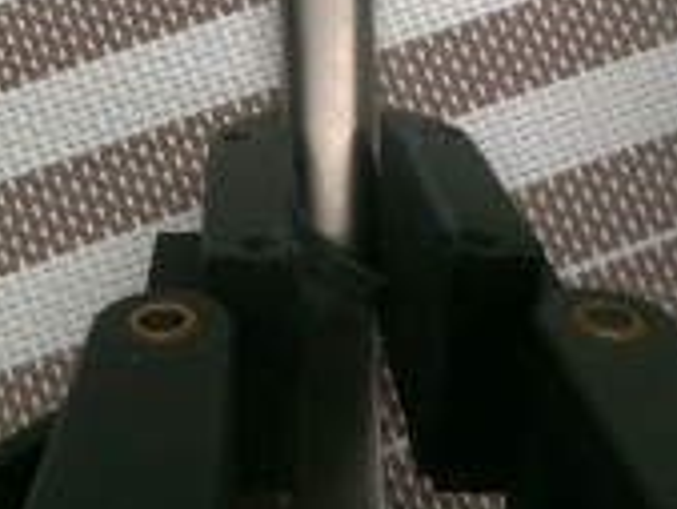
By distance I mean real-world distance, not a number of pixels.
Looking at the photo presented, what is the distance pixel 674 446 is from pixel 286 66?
0.060 metres

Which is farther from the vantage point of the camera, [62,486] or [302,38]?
[302,38]

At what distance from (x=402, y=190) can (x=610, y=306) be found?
0.023 metres

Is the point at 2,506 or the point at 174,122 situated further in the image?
the point at 174,122

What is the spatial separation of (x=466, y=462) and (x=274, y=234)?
0.028 meters

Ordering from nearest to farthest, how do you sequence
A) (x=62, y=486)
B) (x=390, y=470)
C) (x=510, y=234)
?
(x=62, y=486)
(x=510, y=234)
(x=390, y=470)

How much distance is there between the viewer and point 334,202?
0.095 m

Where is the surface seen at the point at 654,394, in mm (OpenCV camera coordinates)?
(23, 10, 67)

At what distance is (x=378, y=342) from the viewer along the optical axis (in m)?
0.094

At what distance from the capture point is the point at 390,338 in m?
0.091

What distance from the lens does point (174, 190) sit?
0.361 ft

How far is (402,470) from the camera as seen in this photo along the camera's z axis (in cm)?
10.3

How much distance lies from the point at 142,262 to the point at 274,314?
0.039 metres

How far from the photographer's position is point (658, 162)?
117mm

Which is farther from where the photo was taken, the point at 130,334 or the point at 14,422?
the point at 14,422

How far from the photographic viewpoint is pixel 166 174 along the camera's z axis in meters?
0.110

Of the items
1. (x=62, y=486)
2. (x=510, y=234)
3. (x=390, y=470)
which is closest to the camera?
(x=62, y=486)

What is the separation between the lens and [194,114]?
11.1 centimetres

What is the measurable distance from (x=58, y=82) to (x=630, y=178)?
0.247ft

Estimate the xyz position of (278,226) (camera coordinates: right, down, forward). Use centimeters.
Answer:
(-0.6, -0.3, 7.7)

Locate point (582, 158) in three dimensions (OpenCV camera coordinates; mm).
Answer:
(31, -13, 116)

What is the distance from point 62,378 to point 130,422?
5.1 cm

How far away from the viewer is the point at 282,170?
0.087 m
